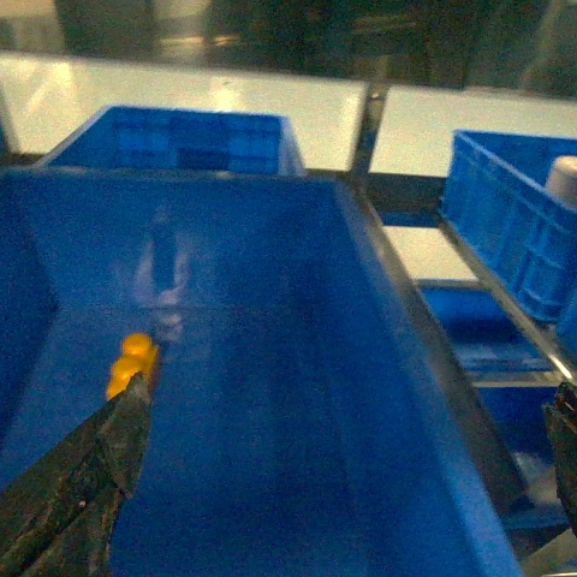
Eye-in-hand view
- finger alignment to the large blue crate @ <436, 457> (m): 0.064 to the right; 0.134 down
